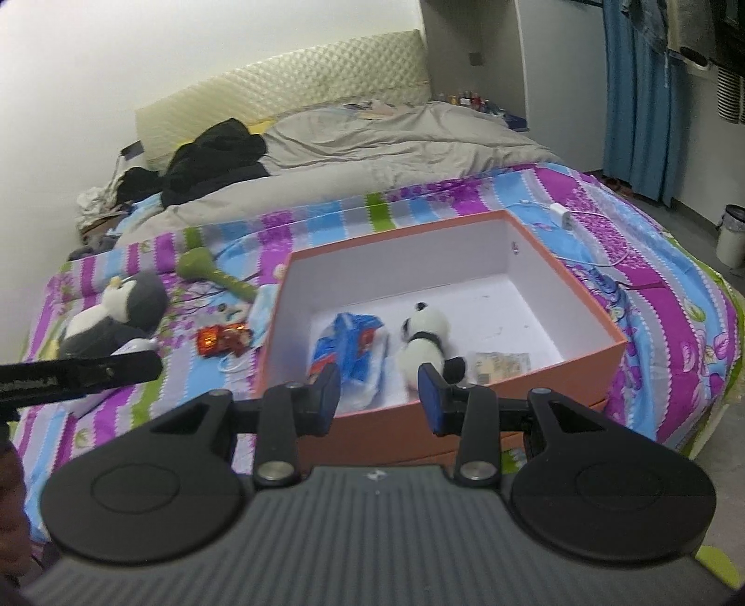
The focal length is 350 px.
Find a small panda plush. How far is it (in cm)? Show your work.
Location: (425, 331)
Opposite edges: (396, 359), (446, 339)
Size in the image = sqrt((446 - 396)**2 + (359 - 339)**2) = 54 px
Actual size ~ 6.5 cm
Distance from the camera = focal length * actual size / size in the image = 350 * 6.5 / 54 = 42.1 cm
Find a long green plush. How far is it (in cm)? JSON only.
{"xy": [195, 264], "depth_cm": 71.9}
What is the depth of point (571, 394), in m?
0.270
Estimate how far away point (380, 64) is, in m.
1.737
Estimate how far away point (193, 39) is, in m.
1.466
